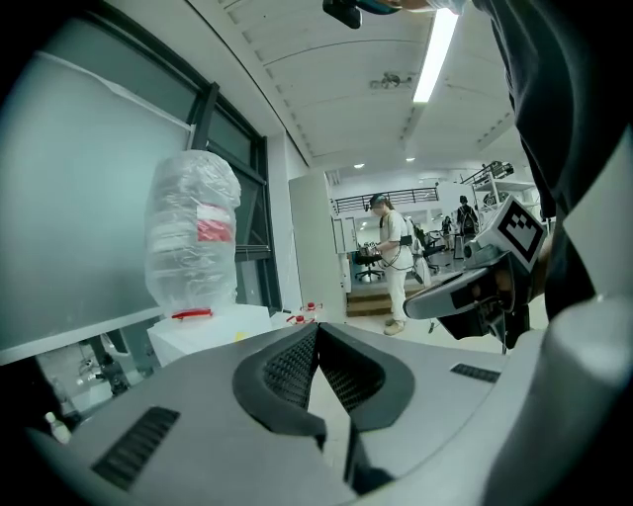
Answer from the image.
I'd like to know which is nearer the camera: the big plastic-wrapped bottle at column 194, row 233 or pixel column 340, row 135.
big plastic-wrapped bottle at column 194, row 233

How far is pixel column 328, row 203 to the big plastic-wrapped bottle at column 194, row 233, in feet? Round it. Number only.
5

Distance from pixel column 340, row 135 to pixel column 242, row 237, in feet? Round it. Number only.
8

distance from camera to pixel column 428, row 328, in feet? Round it. Number only.
5

Which object, pixel column 305, row 143 or pixel column 328, row 203, has more distance to the camera?
pixel column 305, row 143

Does pixel column 242, row 237 fall at a range of less than 10 feet from the camera?
Yes

